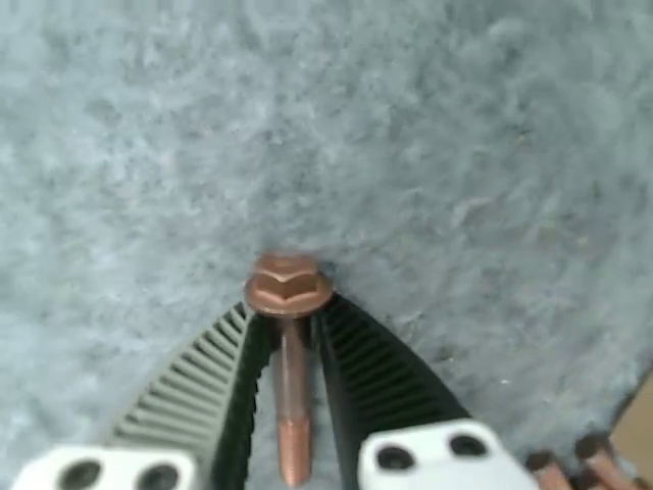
Which of the spot at (x=324, y=345) and the spot at (x=391, y=310) is at the greater distance from the camera? Tell me briefly.
The spot at (x=391, y=310) is further.
How distant is the spot at (x=286, y=163) from the copper bolt located at (x=292, y=394), in centimeters? Tell me briefly.
My estimate is 6.0 cm.
distance camera the copper bolt located at (x=292, y=394)
In centimeters, please. Tell me briefly.
It's roughly 12.3 cm from the lens.
Please determine how far apart the spot at (x=118, y=116) and the spot at (x=454, y=235) are. In centimeters, please. Tell me briefly.
Close to 8.9 cm.
What distance separates the spot at (x=391, y=310) from the spot at (x=568, y=117), in centimeters? Tell me briefly.
I get 6.6 cm.
